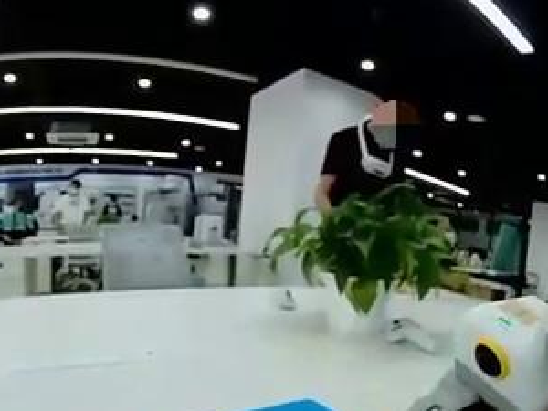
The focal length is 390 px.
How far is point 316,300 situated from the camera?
117.0 centimetres

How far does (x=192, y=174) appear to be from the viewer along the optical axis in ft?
17.981

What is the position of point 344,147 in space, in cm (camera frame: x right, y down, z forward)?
(32.6, -28.8, 180.3)

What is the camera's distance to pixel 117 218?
5026 mm

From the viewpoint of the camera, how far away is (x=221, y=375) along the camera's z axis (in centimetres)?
51.0

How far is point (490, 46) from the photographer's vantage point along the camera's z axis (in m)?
2.734

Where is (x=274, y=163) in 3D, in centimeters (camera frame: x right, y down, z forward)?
(1.0, -40.3, 365.8)

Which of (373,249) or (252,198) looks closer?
(373,249)

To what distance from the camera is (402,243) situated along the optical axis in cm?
73.0

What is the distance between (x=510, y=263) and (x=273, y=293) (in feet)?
4.343

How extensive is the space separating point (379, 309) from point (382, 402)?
351 millimetres

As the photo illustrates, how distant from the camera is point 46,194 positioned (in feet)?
15.682

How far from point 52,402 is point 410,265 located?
0.657 m

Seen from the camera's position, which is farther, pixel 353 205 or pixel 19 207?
pixel 19 207

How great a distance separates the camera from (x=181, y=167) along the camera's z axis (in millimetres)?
5562

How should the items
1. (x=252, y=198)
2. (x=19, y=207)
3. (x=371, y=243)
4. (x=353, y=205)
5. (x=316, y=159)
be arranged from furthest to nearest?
(x=19, y=207)
(x=252, y=198)
(x=316, y=159)
(x=353, y=205)
(x=371, y=243)

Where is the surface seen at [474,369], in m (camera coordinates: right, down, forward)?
(0.126, 0.093, 0.199)

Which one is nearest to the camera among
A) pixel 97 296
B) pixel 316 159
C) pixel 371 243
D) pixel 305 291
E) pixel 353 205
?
pixel 371 243

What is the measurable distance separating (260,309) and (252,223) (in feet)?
9.351

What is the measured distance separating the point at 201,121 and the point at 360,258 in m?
4.777

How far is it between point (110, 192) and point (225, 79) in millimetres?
2211

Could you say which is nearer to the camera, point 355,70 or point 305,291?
point 305,291

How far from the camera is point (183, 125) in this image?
538.3cm
